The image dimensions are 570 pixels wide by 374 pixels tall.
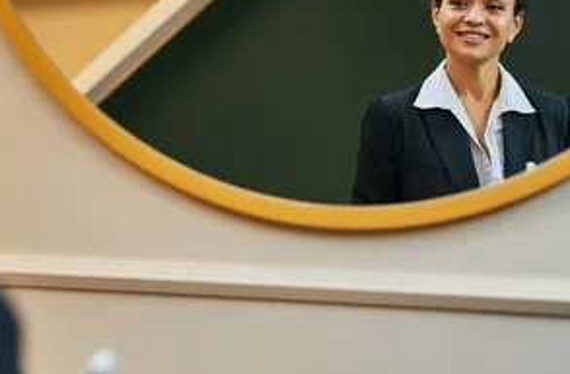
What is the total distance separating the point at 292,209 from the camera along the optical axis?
56.7 inches

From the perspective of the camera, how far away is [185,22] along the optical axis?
4.73 feet

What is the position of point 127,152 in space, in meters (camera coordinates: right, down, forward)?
(-0.21, -0.04, 1.47)

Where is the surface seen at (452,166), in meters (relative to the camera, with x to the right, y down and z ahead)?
(0.21, -0.03, 1.41)

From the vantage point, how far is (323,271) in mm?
1458

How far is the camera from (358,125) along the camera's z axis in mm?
1419

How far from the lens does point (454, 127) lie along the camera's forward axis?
55.3 inches

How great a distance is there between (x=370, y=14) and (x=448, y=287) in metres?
0.35

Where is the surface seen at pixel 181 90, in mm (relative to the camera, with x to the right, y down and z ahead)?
(-133, -124, 1452)

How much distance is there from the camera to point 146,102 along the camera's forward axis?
1.47 meters

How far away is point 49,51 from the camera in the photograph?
58.5 inches

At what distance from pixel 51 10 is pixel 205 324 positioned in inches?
18.3

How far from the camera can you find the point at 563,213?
139cm

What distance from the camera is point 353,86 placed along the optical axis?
1.41 m

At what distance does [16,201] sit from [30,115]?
0.12 m

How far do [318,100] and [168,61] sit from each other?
202 millimetres

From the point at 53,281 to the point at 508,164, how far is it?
0.62m

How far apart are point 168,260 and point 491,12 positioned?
522mm
